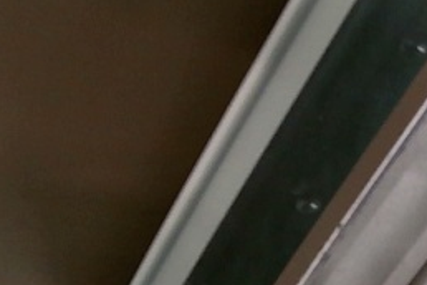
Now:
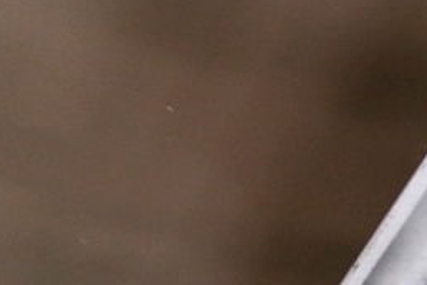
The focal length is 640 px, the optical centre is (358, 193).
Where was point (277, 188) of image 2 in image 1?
[16, 29]
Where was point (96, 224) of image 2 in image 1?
out of view
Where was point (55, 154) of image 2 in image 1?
out of view
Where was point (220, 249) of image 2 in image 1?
out of view
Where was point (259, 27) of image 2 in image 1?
out of view
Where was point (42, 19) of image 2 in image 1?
out of view
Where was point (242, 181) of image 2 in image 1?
out of view
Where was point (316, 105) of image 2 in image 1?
out of view
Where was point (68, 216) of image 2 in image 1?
out of view
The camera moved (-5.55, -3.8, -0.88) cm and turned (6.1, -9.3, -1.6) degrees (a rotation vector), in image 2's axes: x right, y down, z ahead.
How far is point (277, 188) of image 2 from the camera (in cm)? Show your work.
Same point in image 1: (16, 29)
Lens distortion: small
With the camera's turn undone = (16, 29) rotated by (-6.1, 9.3, 1.6) degrees = (149, 101)
Disparity in x = 149 - 277 = -128 px
Pixels from centre = 149 - 358 = -209 px
Depth = (focal length * move right - pixels from centre * move ahead) / disparity = (640 * (-5.55) - (-209) * (-0.88)) / (-128) = (-3552 - 183.92) / (-128) = -3735.92 / (-128) = 29.2 cm
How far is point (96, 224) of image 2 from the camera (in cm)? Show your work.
Same point in image 1: out of view, so can't triangulate
Depth ~ 27.1 cm
